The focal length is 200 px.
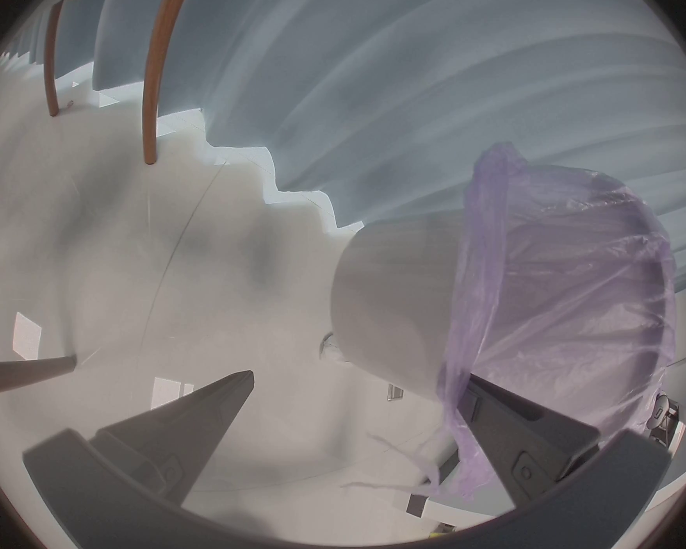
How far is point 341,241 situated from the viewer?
0.67 m

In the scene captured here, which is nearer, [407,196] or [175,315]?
[175,315]

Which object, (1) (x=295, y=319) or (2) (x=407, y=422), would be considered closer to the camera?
(1) (x=295, y=319)

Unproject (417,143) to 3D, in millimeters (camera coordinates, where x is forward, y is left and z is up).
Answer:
(391, -169, 294)

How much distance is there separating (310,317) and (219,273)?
25.5 centimetres

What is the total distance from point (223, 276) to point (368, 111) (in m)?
0.42

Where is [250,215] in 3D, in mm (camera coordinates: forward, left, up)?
(451, 223, 141)

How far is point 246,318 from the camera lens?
0.41 meters

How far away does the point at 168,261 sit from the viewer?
30.9 cm

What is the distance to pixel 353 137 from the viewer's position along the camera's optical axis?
33.1 centimetres

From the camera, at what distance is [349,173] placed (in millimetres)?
504

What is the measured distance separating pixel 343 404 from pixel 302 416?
14.5 centimetres

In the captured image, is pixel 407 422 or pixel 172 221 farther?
pixel 407 422

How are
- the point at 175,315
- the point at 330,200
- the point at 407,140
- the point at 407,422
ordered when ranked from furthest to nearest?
the point at 407,422, the point at 330,200, the point at 407,140, the point at 175,315

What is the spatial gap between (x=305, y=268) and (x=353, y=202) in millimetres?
227

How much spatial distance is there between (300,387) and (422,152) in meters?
0.63

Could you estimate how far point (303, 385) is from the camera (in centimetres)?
47.4

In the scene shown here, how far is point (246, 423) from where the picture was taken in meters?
0.35

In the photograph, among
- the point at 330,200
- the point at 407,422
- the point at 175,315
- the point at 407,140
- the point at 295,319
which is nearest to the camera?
the point at 175,315

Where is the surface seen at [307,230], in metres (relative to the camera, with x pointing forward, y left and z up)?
(0.576, 0.103, 0.126)

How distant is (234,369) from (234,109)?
1.693 ft

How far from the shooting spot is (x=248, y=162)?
46.0cm

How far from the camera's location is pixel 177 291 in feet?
1.04
